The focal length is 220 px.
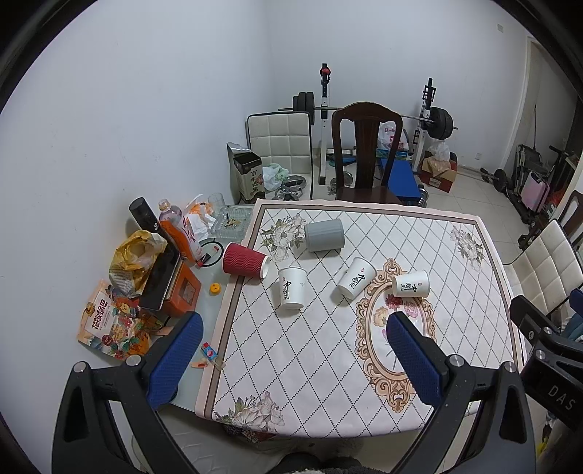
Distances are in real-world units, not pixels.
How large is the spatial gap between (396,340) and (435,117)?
89.91 inches

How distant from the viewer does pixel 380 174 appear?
65.77 inches

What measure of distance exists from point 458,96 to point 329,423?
2.854m

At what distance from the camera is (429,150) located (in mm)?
1864

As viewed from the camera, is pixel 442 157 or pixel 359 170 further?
pixel 442 157

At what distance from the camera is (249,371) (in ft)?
1.479

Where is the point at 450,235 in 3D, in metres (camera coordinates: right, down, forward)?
(0.558, -0.042, 0.651)

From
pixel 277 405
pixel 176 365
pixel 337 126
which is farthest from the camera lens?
pixel 337 126

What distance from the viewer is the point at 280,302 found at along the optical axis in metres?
0.561

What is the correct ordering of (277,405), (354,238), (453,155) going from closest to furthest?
(277,405), (354,238), (453,155)

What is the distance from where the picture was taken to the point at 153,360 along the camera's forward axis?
7.2cm

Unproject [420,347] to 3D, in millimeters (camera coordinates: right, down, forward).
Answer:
(57, 45, 81)

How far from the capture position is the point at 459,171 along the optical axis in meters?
2.183

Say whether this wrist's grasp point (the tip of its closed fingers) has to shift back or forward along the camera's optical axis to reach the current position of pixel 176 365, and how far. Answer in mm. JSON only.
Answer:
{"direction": "back", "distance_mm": 47}

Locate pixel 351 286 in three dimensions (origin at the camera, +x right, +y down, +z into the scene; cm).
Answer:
(13.9, 9.2, 51.3)

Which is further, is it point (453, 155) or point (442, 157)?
point (453, 155)

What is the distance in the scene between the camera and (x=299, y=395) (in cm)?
41.0

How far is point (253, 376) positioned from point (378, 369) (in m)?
0.283

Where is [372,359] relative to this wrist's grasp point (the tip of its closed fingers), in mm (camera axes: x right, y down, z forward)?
(181, 223, 315)

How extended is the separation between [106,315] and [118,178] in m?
0.354

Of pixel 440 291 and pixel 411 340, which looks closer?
pixel 411 340

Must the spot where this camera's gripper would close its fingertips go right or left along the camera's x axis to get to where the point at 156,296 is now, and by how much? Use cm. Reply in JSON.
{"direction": "left", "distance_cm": 31.8}

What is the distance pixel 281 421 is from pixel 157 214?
67.7 cm

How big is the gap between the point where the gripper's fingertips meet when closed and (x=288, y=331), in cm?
41.4

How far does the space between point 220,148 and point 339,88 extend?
1527 millimetres

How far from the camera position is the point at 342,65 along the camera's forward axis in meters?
1.553

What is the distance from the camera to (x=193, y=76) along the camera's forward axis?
0.648 metres
